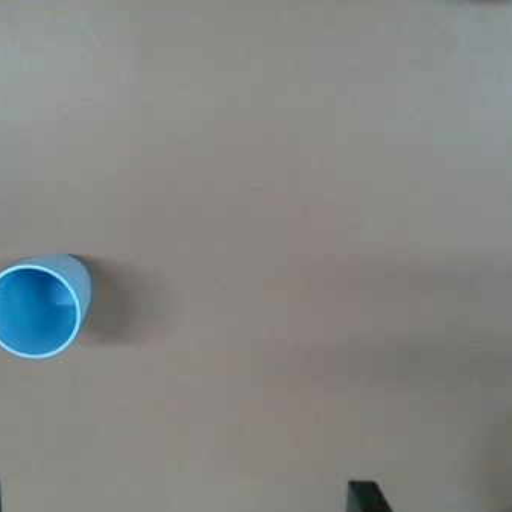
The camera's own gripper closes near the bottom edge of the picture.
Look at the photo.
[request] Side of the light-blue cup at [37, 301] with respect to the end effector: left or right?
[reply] Left
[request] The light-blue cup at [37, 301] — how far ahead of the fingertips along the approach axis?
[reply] Approximately 392 millimetres
